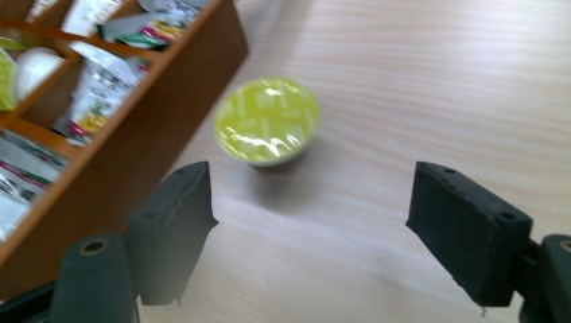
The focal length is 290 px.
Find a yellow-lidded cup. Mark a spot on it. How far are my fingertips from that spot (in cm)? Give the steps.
Where the fingertips would meet: at (308, 178), depth ≈ 11.2 cm
Yellow-lidded cup: at (267, 121), depth ≈ 14.7 cm
Ahead = object depth − fingertip depth = 14.7 − 11.2 = 3.5 cm
Right of the fingertips ≈ -1.8 cm
Down from the fingertips ≈ -2.6 cm
Distance = √(ahead² + right² + down²) = √(3.5² + (-1.8)² + (-2.6)²) = 4.7 cm
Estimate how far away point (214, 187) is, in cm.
17.2
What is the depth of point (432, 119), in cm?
17.2
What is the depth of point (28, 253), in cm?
11.9
